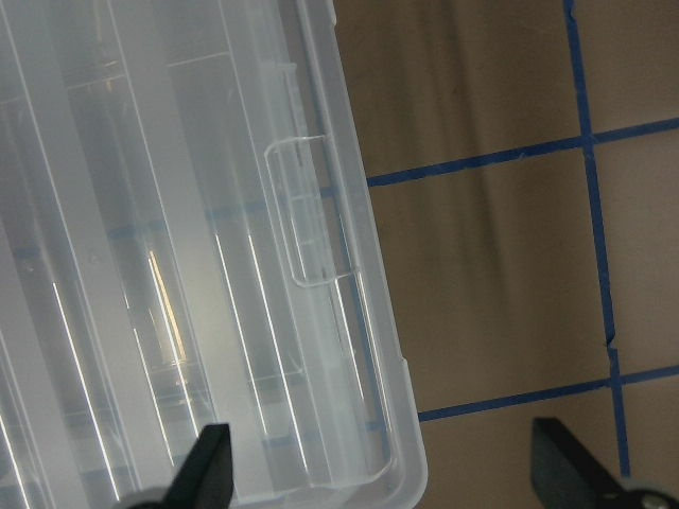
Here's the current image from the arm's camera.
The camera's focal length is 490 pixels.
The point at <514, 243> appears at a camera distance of 47.3 centimeters.
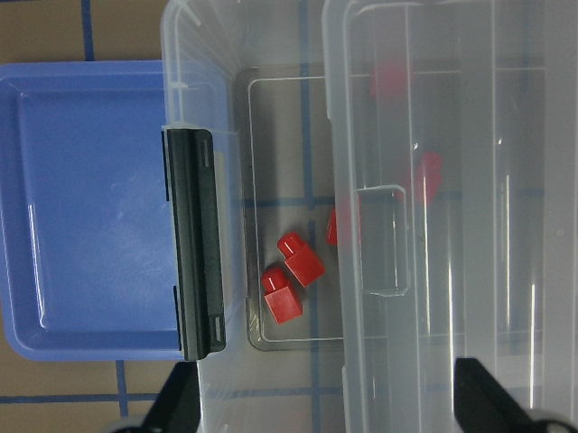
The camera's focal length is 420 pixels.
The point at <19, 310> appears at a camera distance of 47.9 centimeters.
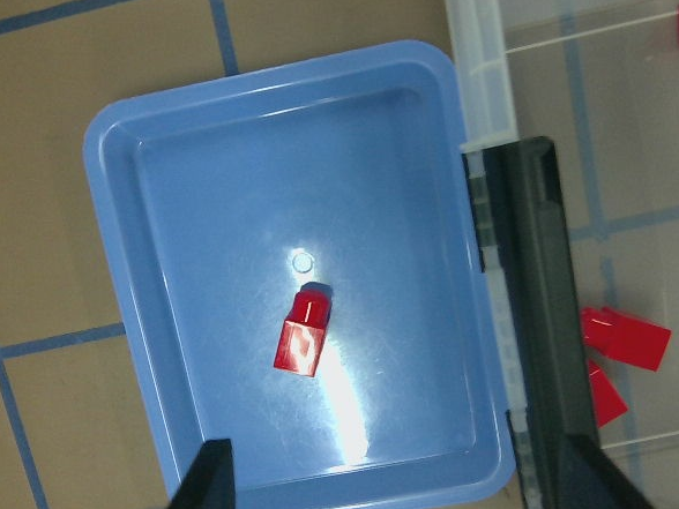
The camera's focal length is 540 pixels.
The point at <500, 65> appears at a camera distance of 21.3 centimeters.
